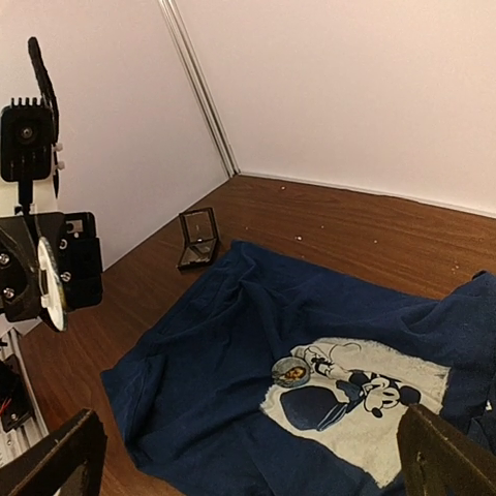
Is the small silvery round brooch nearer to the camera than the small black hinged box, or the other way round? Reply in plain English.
The small silvery round brooch is the nearer one.
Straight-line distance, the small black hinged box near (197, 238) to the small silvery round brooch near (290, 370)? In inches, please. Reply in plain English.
Roughly 15.6 in.
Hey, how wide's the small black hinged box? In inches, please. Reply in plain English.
Around 2.9 in, I'd say.
